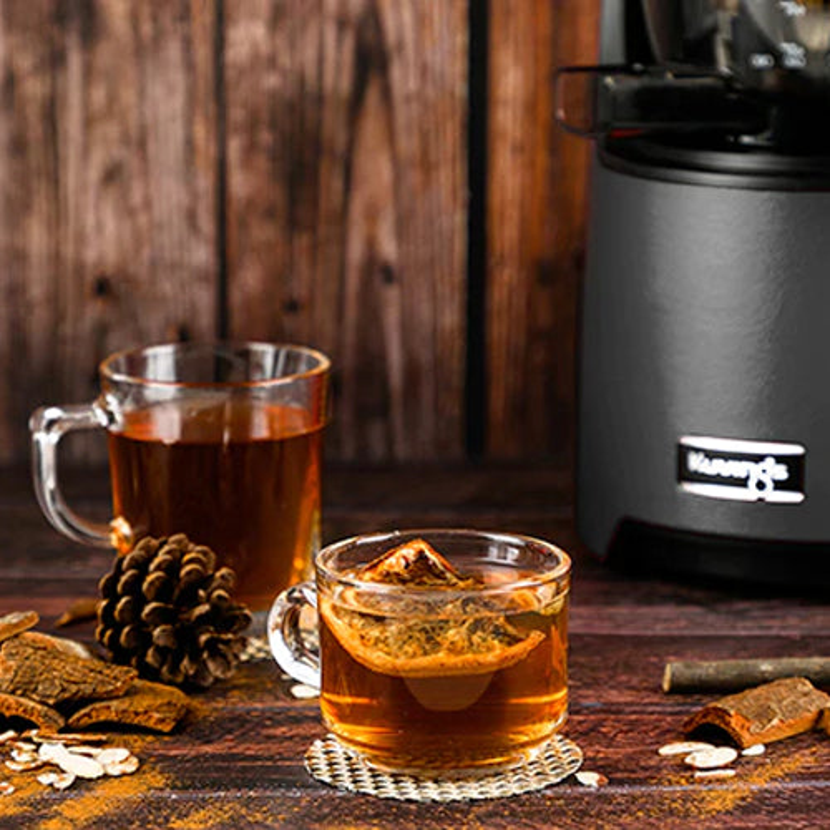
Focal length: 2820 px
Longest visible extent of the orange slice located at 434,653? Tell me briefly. Somewhere around 0.066 m.
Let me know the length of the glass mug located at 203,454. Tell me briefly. Roughly 0.112 m at its longest.
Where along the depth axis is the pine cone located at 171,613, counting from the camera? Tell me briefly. Roughly 1.026 m.
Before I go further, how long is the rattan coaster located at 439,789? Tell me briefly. About 0.090 m, I think.
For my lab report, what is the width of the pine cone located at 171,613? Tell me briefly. Somewhere near 0.049 m.
